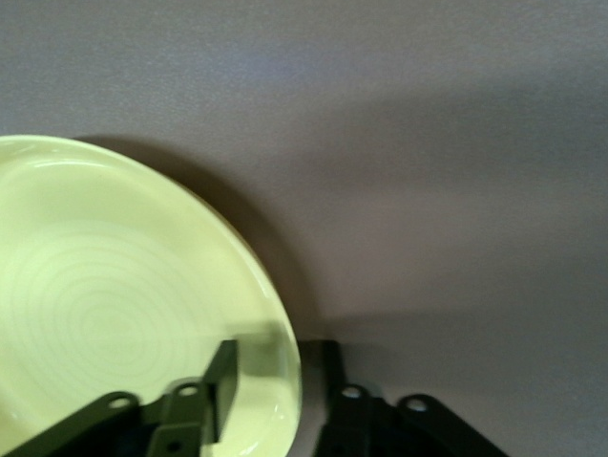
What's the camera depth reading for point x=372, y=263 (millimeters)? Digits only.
138
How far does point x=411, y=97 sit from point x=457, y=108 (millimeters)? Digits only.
15
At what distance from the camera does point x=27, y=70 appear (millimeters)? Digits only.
135
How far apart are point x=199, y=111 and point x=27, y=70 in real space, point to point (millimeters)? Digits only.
67
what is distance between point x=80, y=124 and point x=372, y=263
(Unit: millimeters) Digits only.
121
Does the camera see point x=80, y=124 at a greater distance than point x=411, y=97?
yes
